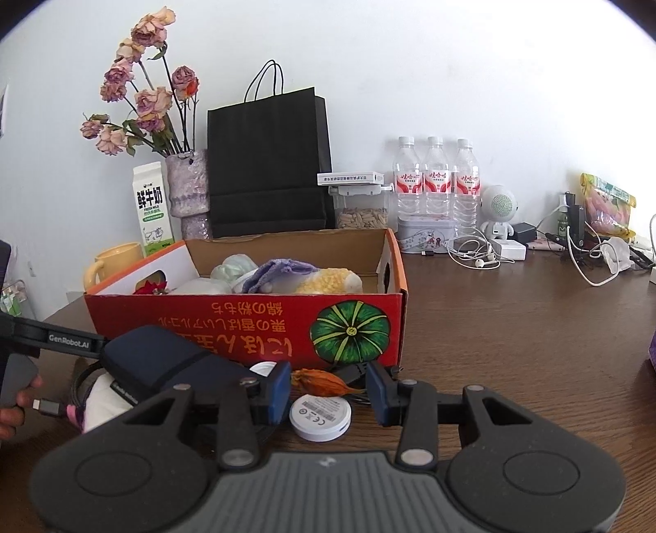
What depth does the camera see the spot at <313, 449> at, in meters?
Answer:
Looks like 0.168 meters.
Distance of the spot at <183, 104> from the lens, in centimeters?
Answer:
Its depth is about 47.7 centimeters.
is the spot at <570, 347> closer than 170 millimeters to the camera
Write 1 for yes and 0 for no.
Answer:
0
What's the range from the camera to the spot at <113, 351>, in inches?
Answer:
About 7.0 inches from the camera.
